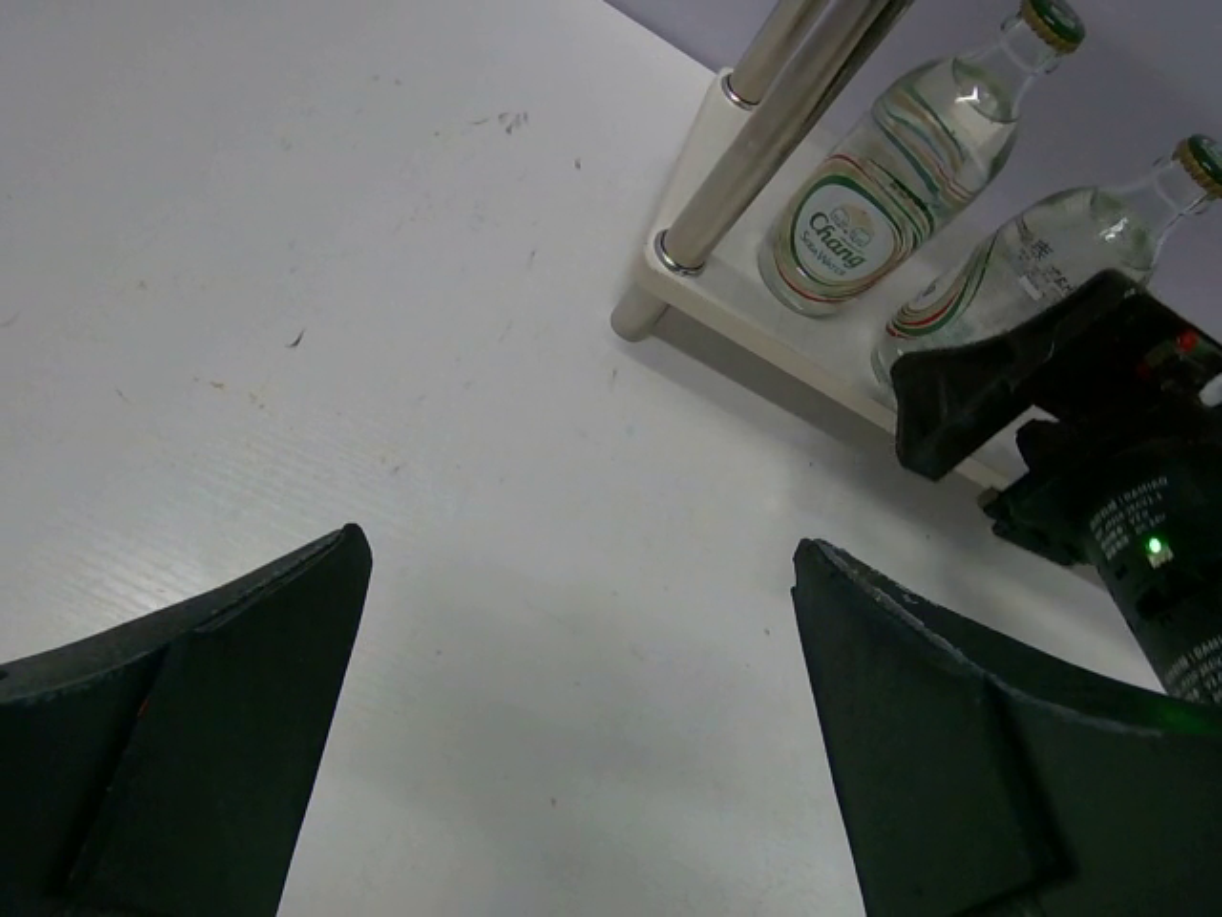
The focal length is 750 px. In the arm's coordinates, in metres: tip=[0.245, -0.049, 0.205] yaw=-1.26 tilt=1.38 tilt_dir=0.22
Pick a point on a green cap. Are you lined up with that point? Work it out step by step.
Green cap: at (1190, 157)
Spot straight below the gripper: (396, 702)
Gap right in the image ≈ 0.230 m
Gap up in the image ≈ 0.183 m
Image right, in the arm's axes = (cos(yaw), sin(yaw)) = (cos(-1.26), sin(-1.26)) = (0.306, -0.952)
Image up, in the arm's axes = (-sin(yaw), cos(yaw)) = (0.952, 0.306)
Move = gap right · image right + gap up · image up = 0.230 · (0.306, -0.952) + 0.183 · (0.952, 0.306) = (0.245, -0.163) m
Goal = tip + move = (0.245, -0.049) + (0.245, -0.163) = (0.490, -0.212) m
Distance to move = √(0.245² + (-0.163)²) = 0.294 m
Lined up (within 0.02 m)? 0.294 ≥ 0.02, so no
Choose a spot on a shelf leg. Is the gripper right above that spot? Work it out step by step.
Shelf leg: at (638, 310)
Spot straight below the gripper: (396, 702)
Gap right in the image ≈ 0.096 m
Gap up in the image ≈ 0.211 m
Image right, in the arm's axes = (cos(yaw), sin(yaw)) = (cos(-1.26), sin(-1.26)) = (0.306, -0.952)
Image up, in the arm's axes = (-sin(yaw), cos(yaw)) = (0.952, 0.306)
Move = gap right · image right + gap up · image up = 0.096 · (0.306, -0.952) + 0.211 · (0.952, 0.306) = (0.230, -0.027) m
Goal = tip + move = (0.245, -0.049) + (0.230, -0.027) = (0.475, -0.076) m
Distance to move = √(0.230² + (-0.027)²) = 0.232 m
Lined up (within 0.02 m)? 0.232 ≥ 0.02, so no
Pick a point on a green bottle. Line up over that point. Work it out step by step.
Green bottle: at (930, 144)
Spot straight below the gripper: (396, 702)
Gap right in the image ≈ 0.160 m
Gap up in the image ≈ 0.213 m
Image right, in the arm's axes = (cos(yaw), sin(yaw)) = (cos(-1.26), sin(-1.26)) = (0.306, -0.952)
Image up, in the arm's axes = (-sin(yaw), cos(yaw)) = (0.952, 0.306)
Move = gap right · image right + gap up · image up = 0.160 · (0.306, -0.952) + 0.213 · (0.952, 0.306) = (0.252, -0.087) m
Goal = tip + move = (0.245, -0.049) + (0.252, -0.087) = (0.497, -0.136) m
Distance to move = √(0.252² + (-0.087)²) = 0.267 m
Lined up already (within 0.02 m)? 0.267 ≥ 0.02, so no
